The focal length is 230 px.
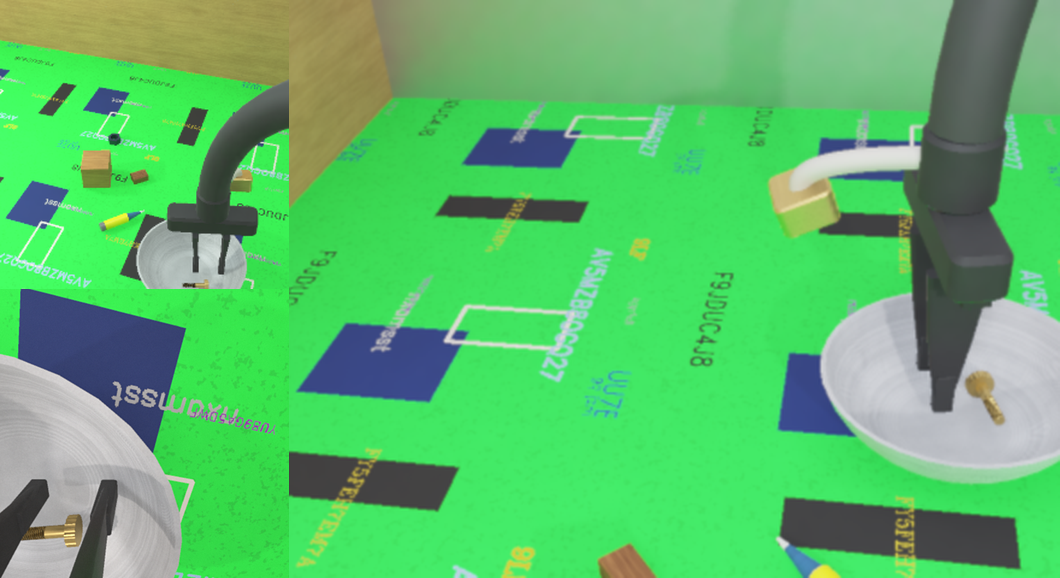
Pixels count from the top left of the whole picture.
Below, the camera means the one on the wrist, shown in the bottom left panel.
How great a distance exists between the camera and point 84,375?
0.413ft

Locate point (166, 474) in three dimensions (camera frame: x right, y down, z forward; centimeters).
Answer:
(1.5, 2.7, 15.1)

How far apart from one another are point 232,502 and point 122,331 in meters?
0.133

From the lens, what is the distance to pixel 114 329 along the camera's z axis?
0.118 m

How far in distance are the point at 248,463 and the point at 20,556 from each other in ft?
0.554

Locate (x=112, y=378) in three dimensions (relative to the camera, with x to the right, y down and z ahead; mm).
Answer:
(-18, -31, 127)

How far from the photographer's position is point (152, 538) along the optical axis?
0.413 ft

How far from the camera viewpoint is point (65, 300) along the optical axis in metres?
0.113

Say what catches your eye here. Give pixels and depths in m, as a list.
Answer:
- bowl [50, 440]: 0.134 m
- bolt [66, 531]: 0.137 m

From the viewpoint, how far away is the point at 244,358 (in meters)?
0.126

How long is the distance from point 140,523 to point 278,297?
0.143 m

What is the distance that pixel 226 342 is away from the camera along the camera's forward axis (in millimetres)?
123

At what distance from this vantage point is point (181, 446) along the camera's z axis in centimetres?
14.4

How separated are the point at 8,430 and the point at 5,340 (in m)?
0.049

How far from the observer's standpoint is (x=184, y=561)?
17.9cm
